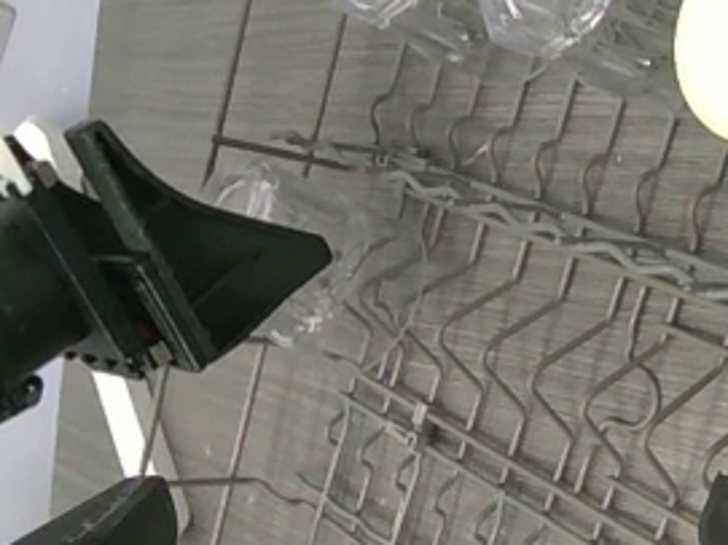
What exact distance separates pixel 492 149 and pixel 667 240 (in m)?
0.110

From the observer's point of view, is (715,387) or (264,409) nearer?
(715,387)

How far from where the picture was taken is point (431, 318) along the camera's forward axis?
21.16 inches

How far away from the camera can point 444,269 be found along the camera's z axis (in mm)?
532

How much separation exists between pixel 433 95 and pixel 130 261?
0.212m

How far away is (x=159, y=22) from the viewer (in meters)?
0.767

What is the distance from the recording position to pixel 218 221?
0.423m

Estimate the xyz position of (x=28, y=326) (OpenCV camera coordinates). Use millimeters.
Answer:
(-122, 20, 395)

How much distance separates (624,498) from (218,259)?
0.645 ft

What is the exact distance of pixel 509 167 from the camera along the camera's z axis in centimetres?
50.5

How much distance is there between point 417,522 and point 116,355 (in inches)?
7.78

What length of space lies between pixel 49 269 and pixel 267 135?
0.914ft

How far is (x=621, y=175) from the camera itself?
454 mm

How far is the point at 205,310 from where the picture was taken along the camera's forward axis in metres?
0.419

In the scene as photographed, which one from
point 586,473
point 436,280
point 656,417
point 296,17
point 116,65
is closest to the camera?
point 656,417

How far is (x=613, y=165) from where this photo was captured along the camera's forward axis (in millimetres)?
458

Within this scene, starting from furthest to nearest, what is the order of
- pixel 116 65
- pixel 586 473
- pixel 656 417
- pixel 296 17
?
1. pixel 116 65
2. pixel 296 17
3. pixel 586 473
4. pixel 656 417

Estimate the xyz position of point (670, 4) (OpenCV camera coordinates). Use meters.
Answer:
(0.104, -0.091, 0.361)

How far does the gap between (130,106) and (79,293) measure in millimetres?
418

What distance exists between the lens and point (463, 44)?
45.5cm

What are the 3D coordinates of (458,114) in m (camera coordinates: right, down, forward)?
(0.048, -0.078, 0.533)

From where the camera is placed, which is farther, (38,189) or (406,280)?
(406,280)

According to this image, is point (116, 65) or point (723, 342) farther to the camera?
point (116, 65)
